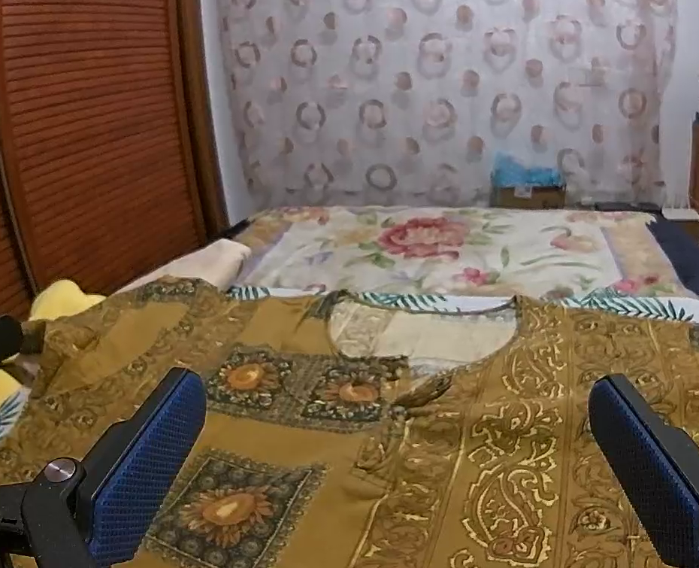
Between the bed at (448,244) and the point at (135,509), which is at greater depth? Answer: The bed at (448,244)
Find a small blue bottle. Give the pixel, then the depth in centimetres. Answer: I don't see the small blue bottle anywhere in the frame.
